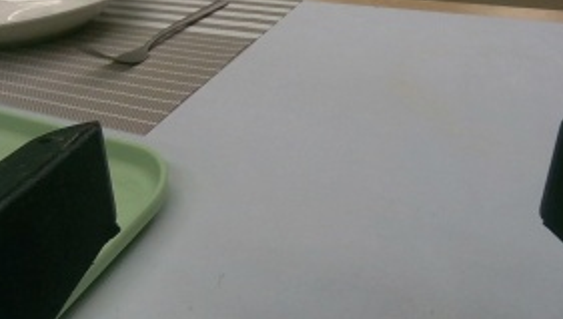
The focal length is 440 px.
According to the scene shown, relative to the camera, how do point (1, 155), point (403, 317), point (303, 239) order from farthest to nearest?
point (1, 155) > point (303, 239) > point (403, 317)

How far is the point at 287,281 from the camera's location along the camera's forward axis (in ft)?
0.56

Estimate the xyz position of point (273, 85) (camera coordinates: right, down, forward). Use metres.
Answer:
(-0.005, -0.051, 0.300)

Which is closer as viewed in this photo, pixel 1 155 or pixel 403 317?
pixel 403 317

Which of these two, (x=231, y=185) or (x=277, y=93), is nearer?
(x=231, y=185)

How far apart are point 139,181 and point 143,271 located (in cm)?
5.3

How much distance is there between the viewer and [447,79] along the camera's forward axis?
0.29 m

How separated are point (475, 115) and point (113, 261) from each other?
0.21 metres

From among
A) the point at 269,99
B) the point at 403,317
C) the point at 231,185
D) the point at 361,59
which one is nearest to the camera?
the point at 403,317

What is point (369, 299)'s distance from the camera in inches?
6.34

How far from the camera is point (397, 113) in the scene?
0.26m

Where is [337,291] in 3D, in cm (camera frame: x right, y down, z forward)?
(2.1, 5.0, 16.5)

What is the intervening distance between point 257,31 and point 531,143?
0.24 meters

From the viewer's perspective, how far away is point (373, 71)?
0.31 meters

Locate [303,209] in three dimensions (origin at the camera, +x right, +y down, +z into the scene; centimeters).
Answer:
(1.0, 2.3, 20.2)

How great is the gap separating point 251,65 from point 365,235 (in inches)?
7.26

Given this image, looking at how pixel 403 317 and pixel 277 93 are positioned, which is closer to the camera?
pixel 403 317

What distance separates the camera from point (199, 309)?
164 mm

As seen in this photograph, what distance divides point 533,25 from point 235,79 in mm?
263

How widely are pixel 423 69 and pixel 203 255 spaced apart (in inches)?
8.30

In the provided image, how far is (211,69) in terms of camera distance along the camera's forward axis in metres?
0.33

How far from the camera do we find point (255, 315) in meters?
0.16

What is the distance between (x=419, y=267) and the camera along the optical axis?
0.560 feet
